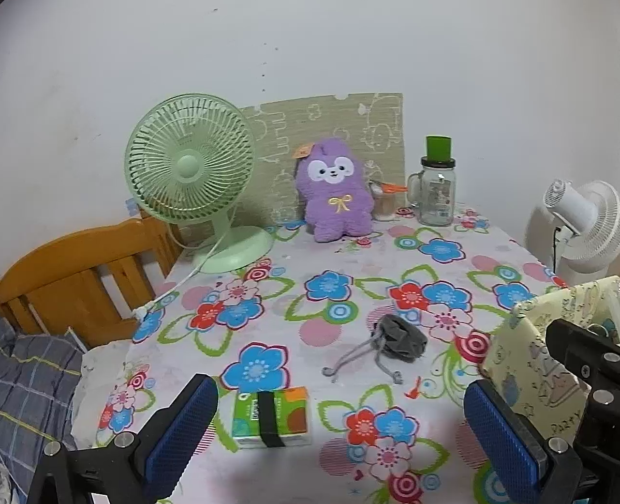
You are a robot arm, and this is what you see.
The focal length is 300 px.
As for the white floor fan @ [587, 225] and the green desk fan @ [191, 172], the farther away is the white floor fan.
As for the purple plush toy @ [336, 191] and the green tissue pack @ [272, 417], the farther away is the purple plush toy.
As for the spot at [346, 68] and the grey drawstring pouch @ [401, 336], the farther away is the spot at [346, 68].
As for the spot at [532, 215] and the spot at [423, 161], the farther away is the spot at [532, 215].
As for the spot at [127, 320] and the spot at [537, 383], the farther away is the spot at [127, 320].
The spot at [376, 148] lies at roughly 658 millimeters from the camera.
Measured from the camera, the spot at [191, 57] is 523 millimeters away.
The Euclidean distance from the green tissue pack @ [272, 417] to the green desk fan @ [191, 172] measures 356 millimeters.
